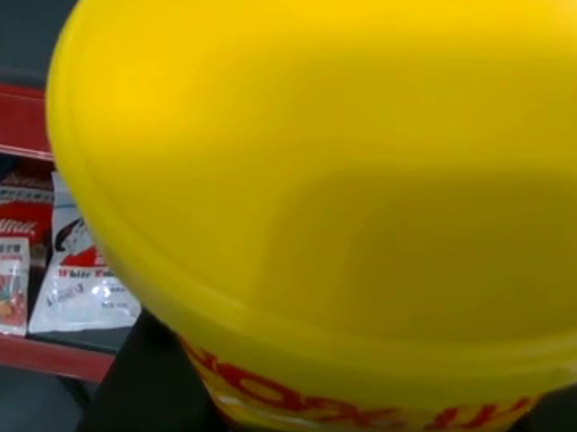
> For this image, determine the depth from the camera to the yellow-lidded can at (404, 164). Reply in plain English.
5.5 cm from the camera.
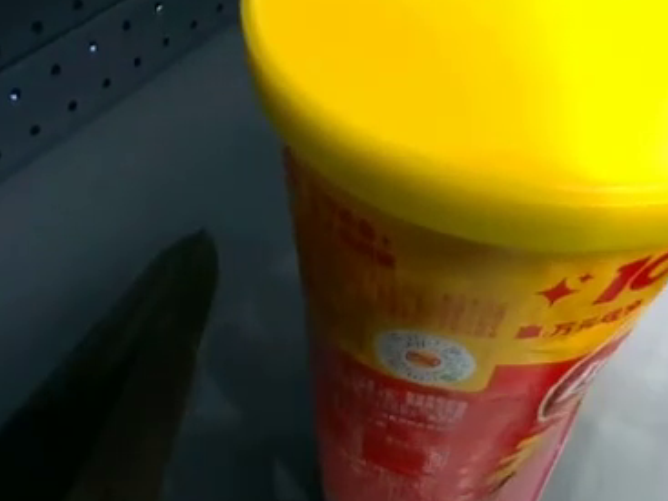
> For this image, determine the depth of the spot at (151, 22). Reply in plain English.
37.8 cm from the camera.
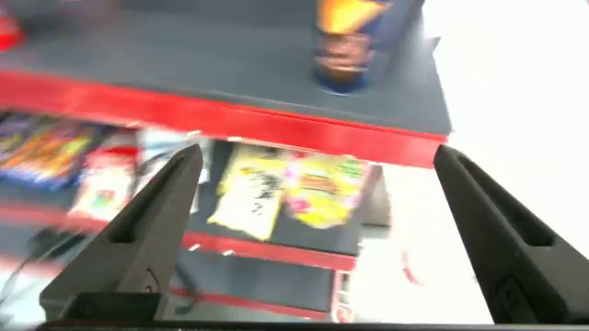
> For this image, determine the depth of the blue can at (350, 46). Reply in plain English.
27.3 cm from the camera.
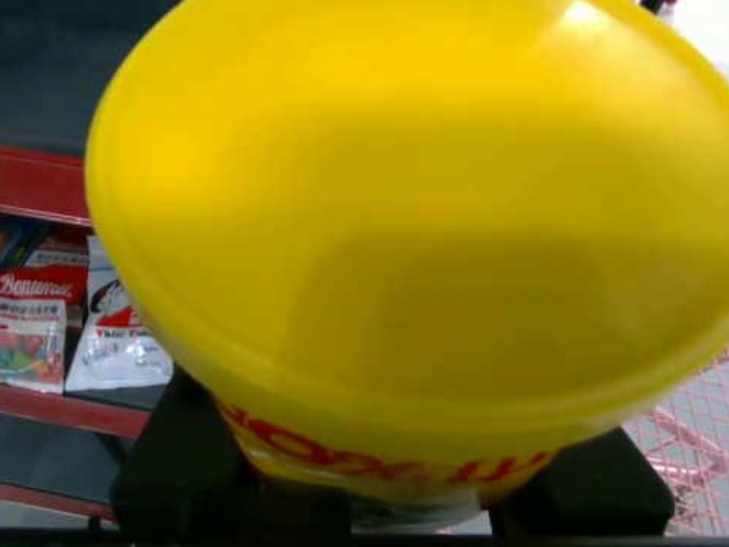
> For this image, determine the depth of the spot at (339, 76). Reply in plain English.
6.5 cm from the camera.
